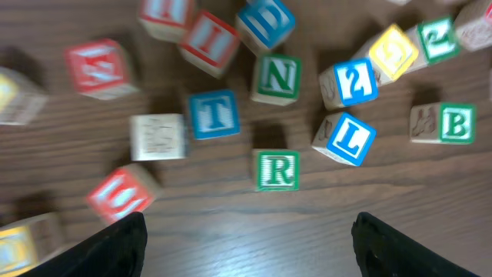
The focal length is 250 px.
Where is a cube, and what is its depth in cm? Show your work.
Location: (443, 123)
Endpoints: (442, 102), (442, 143)
Size in the image = 143 - 102 = 41 px
Actual size ~ 3.1 cm
Distance from the camera = focal length * actual size / size in the image = 250 * 3.1 / 41 = 18.9 cm
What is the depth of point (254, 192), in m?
0.203
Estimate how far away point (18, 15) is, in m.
0.182
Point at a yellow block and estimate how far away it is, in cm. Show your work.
Location: (393, 52)
Endpoints: (379, 38), (409, 66)
Size in the image = sqrt((409 - 379)**2 + (66 - 38)**2) = 41 px
Actual size ~ 3.1 cm
Distance from the camera = focal length * actual size / size in the image = 250 * 3.1 / 41 = 18.9 cm
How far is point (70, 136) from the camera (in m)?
0.187
